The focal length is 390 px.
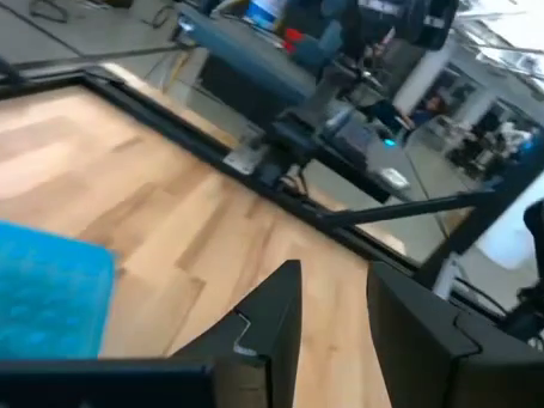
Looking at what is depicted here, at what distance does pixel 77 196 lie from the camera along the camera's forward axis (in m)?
0.474

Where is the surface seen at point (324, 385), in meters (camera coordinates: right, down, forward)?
(0.060, 0.206, 0.430)

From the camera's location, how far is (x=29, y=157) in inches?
19.23

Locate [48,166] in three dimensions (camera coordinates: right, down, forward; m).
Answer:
(-0.272, -0.045, 0.492)

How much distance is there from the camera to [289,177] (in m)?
0.708

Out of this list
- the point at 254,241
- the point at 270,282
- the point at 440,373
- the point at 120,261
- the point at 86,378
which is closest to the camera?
the point at 86,378

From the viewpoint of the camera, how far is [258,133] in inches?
28.34

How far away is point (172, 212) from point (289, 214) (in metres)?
0.233

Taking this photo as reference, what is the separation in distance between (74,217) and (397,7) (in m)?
0.456

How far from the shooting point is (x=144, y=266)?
43.7 centimetres

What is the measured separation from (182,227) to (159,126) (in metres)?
0.250

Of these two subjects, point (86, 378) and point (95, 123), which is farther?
point (95, 123)

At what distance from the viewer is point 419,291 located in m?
0.081

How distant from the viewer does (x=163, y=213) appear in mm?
529

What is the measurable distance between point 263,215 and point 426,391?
59.2cm

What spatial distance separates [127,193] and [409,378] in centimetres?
50.5

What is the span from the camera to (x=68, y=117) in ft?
1.954

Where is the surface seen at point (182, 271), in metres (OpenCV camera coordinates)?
(-0.104, 0.079, 0.462)

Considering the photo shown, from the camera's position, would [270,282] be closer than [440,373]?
No

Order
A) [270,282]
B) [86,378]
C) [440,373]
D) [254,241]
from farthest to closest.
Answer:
[254,241] > [270,282] > [440,373] > [86,378]

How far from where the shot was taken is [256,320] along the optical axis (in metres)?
0.070

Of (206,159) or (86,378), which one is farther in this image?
(206,159)

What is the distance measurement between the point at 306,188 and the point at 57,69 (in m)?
0.462
